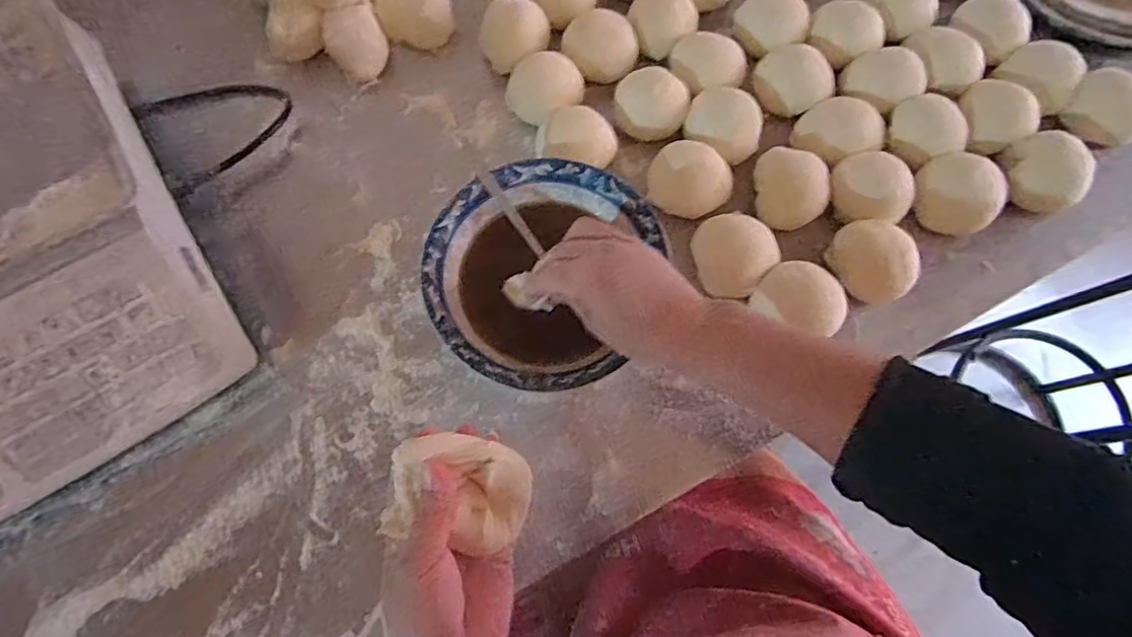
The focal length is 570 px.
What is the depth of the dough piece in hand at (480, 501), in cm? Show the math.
Opposite edges: (391, 473), (531, 501)
Actual span ≈ 8.2 cm
Span in pixels = √((531 - 391)² + (501 - 473)²) = 143 px
Distance = focal length · actual span / span in pixels = 570 · 8.2 / 143 = 32.7 cm
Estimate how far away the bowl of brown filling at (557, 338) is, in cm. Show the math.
Opposite edges: (421, 252), (668, 252)
Actual span ≈ 18.5 cm
Span in pixels = 668 - 421 = 247 px
Distance = focal length · actual span / span in pixels = 570 · 18.5 / 247 = 42.7 cm
